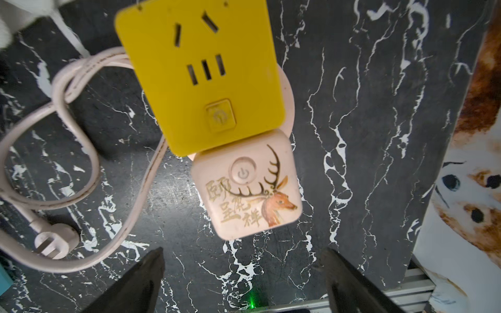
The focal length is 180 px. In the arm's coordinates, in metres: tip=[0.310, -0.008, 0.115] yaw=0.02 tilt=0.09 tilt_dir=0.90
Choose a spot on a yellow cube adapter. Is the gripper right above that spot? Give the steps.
Yellow cube adapter: pixel (200, 75)
Where the gripper would land: (243, 235)
Gap right in the picture ≈ -0.019 m
Gap up in the picture ≈ 0.084 m
Picture right, in the arm's axes = (cos(yaw), sin(yaw)) = (cos(0.02), sin(0.02)) = (1.000, 0.020)
Picture up, in the arm's axes = (-sin(yaw), cos(yaw)) = (-0.020, 1.000)
Move = gap right · picture right + gap up · picture up = -0.019 · (1.000, 0.020) + 0.084 · (-0.020, 1.000) = (-0.021, 0.084) m
New position = tip + move = (0.310, -0.008) + (-0.021, 0.084) = (0.289, 0.076) m
Distance to move = √((-0.021)² + 0.084²) = 0.087 m
Lined up (within 0.02 m)? 0.087 ≥ 0.02, so no
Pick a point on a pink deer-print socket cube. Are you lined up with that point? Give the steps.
Pink deer-print socket cube: pixel (246, 186)
Where the gripper would land: (243, 235)
Gap right in the picture ≈ 0.002 m
Gap up in the picture ≈ 0.032 m
Picture right, in the arm's axes = (cos(yaw), sin(yaw)) = (cos(0.02), sin(0.02)) = (1.000, 0.020)
Picture up, in the arm's axes = (-sin(yaw), cos(yaw)) = (-0.020, 1.000)
Move = gap right · picture right + gap up · picture up = 0.002 · (1.000, 0.020) + 0.032 · (-0.020, 1.000) = (0.001, 0.032) m
New position = tip + move = (0.310, -0.008) + (0.001, 0.032) = (0.311, 0.024) m
Distance to move = √(0.001² + 0.032²) = 0.032 m
Lined up (within 0.02 m)? 0.032 ≥ 0.02, so no
